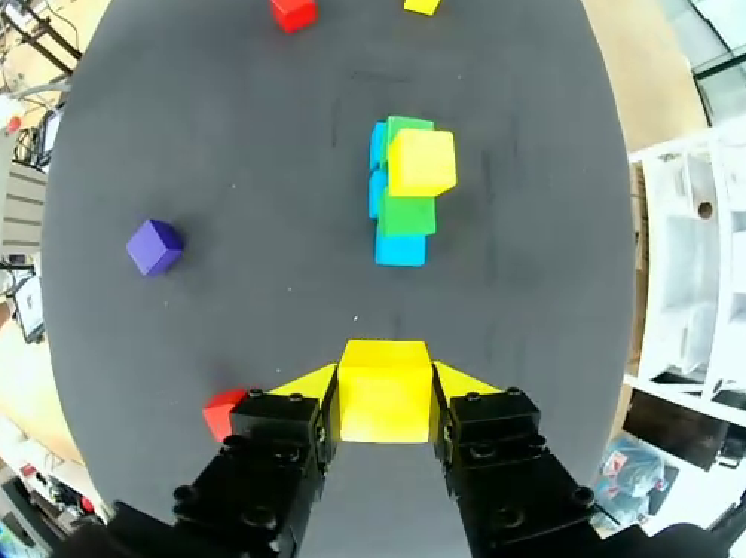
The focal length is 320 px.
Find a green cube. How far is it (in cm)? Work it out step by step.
Pixel: (404, 215)
Endpoints: (379, 215), (434, 215)
Span in the image = 434 - 379 = 55 px
Physical span: about 3.2 cm
Depth = focal length * physical span / span in the image = 320 * 3.2 / 55 = 18.6 cm
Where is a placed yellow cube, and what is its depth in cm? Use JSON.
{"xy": [421, 156], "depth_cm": 15.0}
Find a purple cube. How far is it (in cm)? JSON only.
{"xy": [156, 245], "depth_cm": 17.5}
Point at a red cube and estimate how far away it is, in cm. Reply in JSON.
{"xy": [292, 5], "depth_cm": 19.5}
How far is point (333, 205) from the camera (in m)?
0.229
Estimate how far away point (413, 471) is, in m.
0.240
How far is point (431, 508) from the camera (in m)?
0.245
